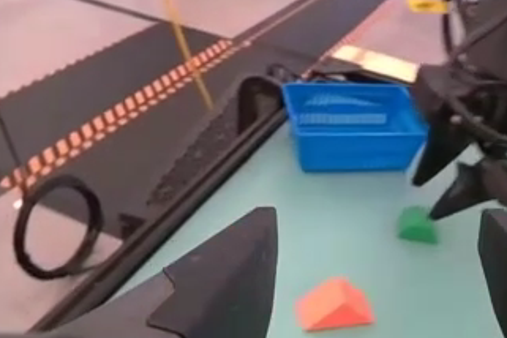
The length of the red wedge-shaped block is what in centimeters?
5.8 centimeters.

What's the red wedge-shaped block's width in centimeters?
3.7 centimeters.

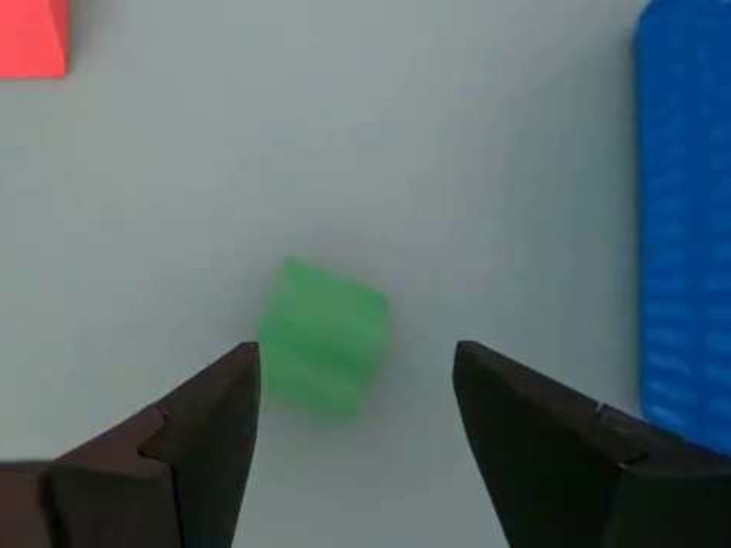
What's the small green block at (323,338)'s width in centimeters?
3.7 centimeters.

